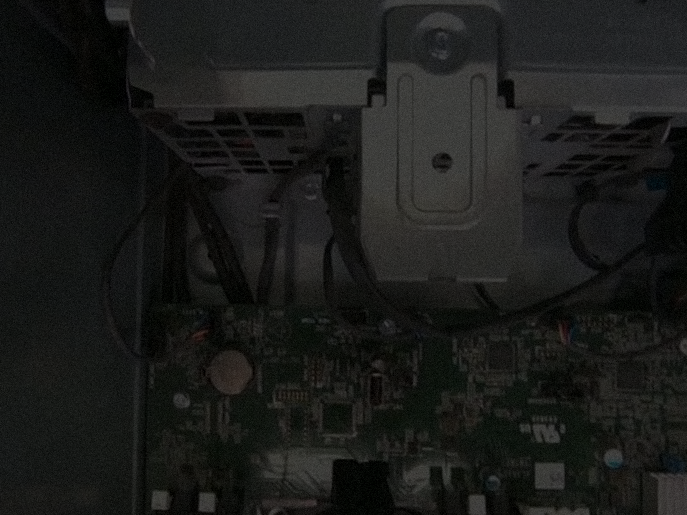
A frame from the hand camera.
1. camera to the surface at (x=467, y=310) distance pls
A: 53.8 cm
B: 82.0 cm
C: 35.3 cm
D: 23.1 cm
D
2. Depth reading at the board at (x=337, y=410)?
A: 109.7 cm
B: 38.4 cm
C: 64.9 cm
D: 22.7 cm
D
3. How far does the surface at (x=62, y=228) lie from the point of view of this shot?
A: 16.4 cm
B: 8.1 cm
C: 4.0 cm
A
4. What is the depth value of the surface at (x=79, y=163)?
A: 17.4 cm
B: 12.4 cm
A
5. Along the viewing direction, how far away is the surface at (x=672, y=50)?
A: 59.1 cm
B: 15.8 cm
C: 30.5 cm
B
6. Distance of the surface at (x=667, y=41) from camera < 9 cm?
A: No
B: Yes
A
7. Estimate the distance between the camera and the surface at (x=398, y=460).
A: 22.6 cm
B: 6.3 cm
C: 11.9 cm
A
